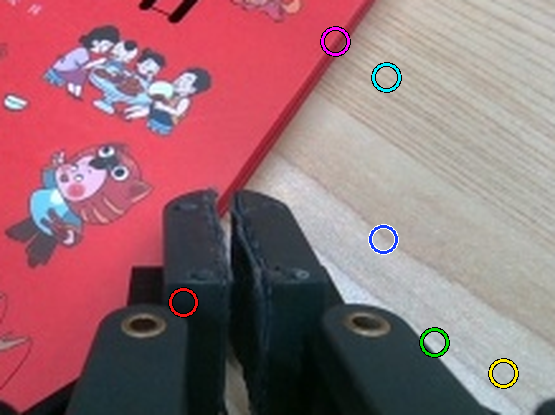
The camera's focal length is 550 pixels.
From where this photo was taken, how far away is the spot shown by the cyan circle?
around 13.7 centimeters
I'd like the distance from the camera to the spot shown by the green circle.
around 10.9 centimeters
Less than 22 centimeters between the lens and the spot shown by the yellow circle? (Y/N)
Y
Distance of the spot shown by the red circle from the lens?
around 7.0 centimeters
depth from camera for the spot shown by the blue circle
around 11.8 centimeters
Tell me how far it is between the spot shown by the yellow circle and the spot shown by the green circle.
around 1.2 centimeters
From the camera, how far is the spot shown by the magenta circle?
around 13.6 centimeters
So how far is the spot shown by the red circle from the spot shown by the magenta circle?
around 8.8 centimeters
